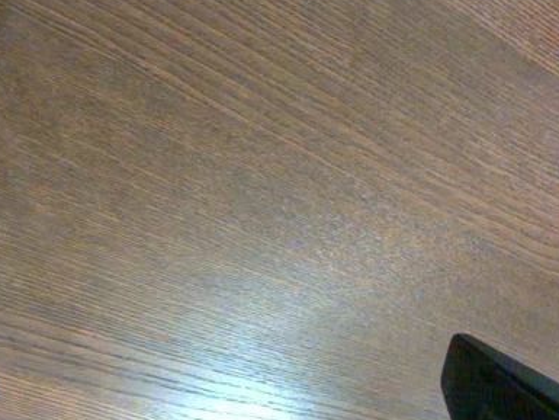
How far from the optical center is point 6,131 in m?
0.21

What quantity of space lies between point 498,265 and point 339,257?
0.11 metres

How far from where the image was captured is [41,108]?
8.46 inches

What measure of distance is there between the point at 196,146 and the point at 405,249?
5.56 inches

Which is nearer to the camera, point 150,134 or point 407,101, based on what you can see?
point 150,134

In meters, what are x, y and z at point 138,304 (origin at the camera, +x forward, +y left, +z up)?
(0.253, 0.078, -0.052)

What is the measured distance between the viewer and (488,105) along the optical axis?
290 millimetres

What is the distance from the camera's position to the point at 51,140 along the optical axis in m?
0.22

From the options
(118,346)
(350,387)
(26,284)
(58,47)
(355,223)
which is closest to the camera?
(58,47)

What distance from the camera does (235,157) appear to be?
0.25m

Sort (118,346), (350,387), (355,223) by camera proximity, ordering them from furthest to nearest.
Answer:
1. (350,387)
2. (355,223)
3. (118,346)

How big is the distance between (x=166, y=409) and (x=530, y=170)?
0.26m

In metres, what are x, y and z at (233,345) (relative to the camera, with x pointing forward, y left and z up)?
(0.276, 0.028, -0.079)

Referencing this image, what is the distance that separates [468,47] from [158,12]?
0.567ft

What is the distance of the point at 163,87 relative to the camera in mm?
231

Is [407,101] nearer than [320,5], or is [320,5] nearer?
[320,5]

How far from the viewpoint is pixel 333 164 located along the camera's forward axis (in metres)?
0.27

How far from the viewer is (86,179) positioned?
0.23m

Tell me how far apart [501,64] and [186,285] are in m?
0.22

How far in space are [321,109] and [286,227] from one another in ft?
0.22

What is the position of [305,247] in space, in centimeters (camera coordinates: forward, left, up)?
(27.6, -1.4, -2.2)

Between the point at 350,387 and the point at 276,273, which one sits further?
the point at 350,387

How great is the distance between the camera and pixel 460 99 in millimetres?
284
